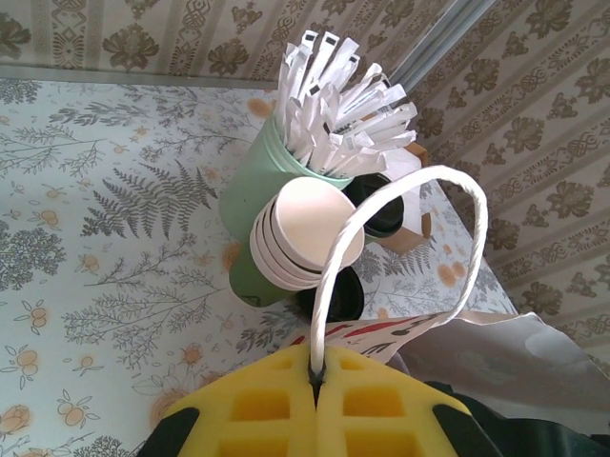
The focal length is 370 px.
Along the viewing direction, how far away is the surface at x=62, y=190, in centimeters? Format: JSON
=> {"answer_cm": 37.4}
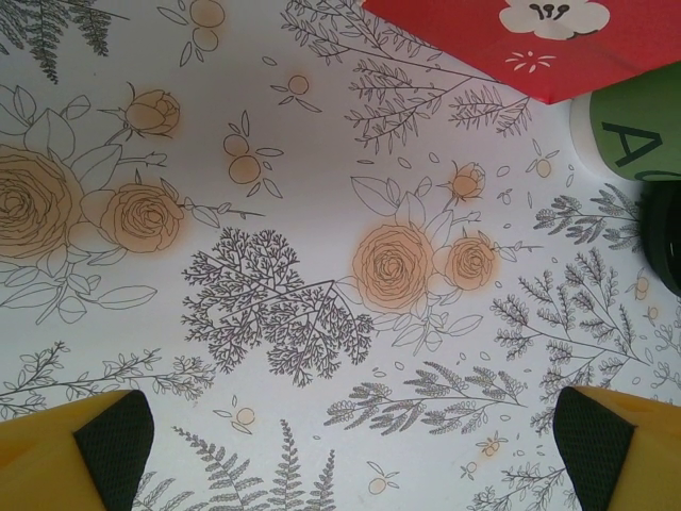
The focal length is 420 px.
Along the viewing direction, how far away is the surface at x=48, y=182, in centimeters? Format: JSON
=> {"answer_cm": 14.7}
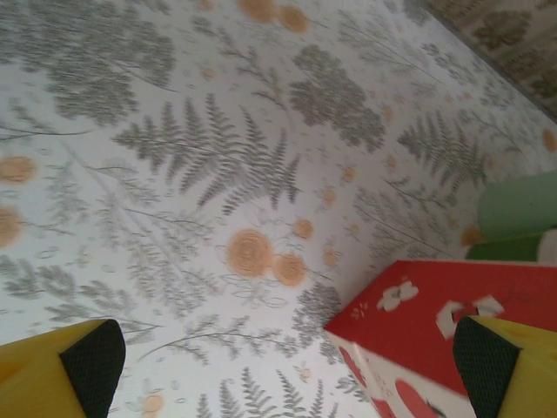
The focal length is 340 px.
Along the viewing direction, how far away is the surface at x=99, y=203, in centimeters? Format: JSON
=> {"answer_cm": 24.4}
